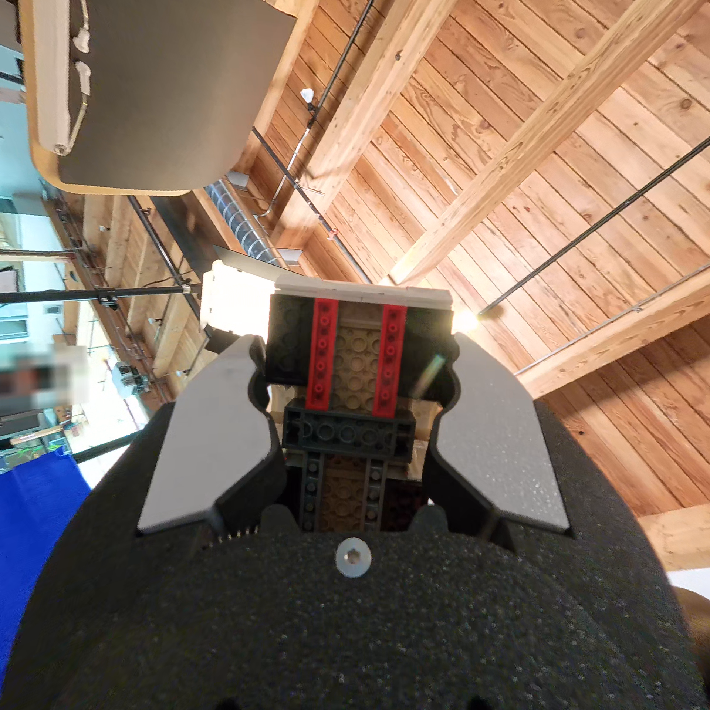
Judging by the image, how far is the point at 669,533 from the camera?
1.85 meters

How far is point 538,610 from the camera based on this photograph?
0.04 metres

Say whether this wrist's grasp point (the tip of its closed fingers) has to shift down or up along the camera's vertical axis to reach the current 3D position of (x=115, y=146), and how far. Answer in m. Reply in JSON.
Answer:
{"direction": "up", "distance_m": 0.272}

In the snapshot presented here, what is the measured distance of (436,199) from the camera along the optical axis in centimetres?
242.3

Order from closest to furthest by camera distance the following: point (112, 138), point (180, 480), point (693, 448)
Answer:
point (180, 480) → point (112, 138) → point (693, 448)

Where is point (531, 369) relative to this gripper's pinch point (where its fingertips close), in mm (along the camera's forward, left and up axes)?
(2068, -1314, -118)

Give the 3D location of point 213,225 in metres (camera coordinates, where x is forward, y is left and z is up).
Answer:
(3.378, 1.608, 1.470)

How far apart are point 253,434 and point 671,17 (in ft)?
8.61

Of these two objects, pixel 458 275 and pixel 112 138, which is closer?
pixel 112 138

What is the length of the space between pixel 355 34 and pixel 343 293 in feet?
11.57

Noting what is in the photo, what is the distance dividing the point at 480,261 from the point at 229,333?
2.07 meters

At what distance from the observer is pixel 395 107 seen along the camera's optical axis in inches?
97.11

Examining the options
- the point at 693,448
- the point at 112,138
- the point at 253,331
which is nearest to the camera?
the point at 112,138

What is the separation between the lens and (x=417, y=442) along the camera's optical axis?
0.401 feet

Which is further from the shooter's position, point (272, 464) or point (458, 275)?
point (458, 275)

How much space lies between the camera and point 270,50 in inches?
20.03

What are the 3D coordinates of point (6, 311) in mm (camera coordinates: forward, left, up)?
(4816, 5634, 702)

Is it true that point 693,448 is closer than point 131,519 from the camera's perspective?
No

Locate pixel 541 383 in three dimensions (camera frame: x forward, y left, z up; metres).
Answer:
(1.925, -1.206, -0.185)

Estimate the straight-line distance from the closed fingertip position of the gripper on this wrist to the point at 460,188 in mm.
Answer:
2637

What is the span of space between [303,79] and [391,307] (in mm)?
3930

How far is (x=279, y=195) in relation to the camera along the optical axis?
11.259 feet

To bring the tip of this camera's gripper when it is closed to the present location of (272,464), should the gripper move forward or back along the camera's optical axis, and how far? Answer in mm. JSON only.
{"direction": "back", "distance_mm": 73}

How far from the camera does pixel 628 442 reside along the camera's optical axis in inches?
79.63

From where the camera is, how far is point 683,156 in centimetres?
162.3

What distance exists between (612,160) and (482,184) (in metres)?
0.75

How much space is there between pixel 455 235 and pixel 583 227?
2.588 ft
